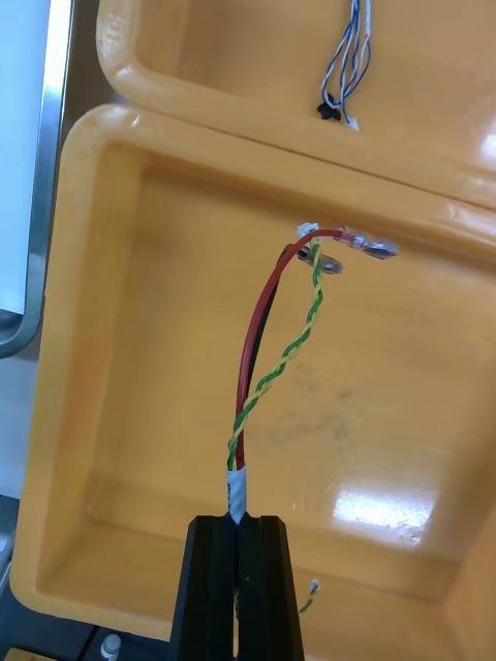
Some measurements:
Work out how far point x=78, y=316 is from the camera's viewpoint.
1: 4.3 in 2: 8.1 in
2
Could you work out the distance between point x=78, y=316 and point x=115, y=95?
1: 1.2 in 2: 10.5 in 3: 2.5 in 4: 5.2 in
4
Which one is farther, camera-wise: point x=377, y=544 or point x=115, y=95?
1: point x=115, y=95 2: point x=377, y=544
2
